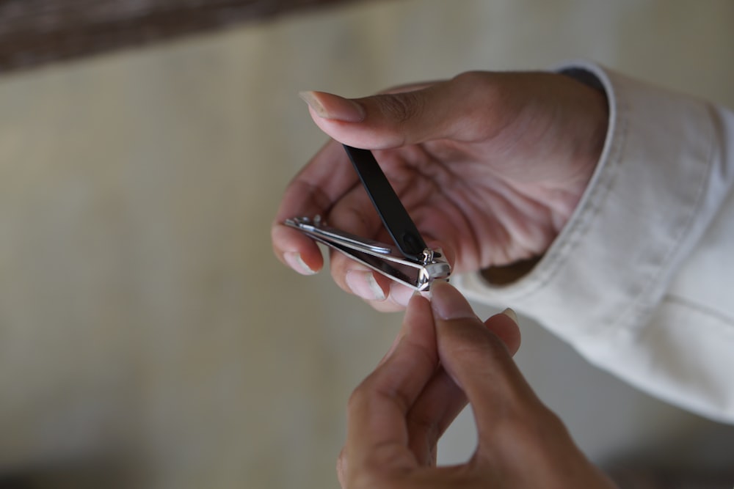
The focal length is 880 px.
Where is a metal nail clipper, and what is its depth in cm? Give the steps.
Location: (396, 224)
Endpoints: (345, 148), (431, 281)
Apparent size = sqrt((431 - 345)^2 + (281 - 148)^2) = 158 px
True size: about 5.4 cm
Distance = focal length * true size / apparent size = 880 * 5.4 / 158 = 30.1 cm
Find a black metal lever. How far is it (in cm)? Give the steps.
Location: (387, 204)
Endpoints: (346, 144), (420, 260)
Apparent size = sqrt((420 - 346)^2 + (260 - 144)^2) = 138 px
True size: about 4.6 cm
Distance = focal length * true size / apparent size = 880 * 4.6 / 138 = 29.3 cm
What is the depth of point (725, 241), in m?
0.35
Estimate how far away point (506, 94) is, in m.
0.31
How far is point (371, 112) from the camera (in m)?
0.28
